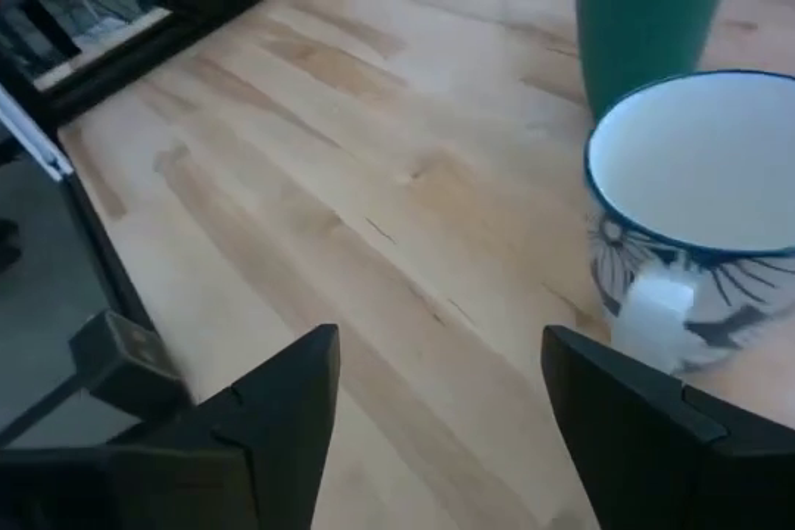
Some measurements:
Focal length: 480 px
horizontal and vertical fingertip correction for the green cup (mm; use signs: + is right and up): 110, 81
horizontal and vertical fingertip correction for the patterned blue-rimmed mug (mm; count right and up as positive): 95, 45
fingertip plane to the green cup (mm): 177
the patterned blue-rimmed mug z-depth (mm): 143
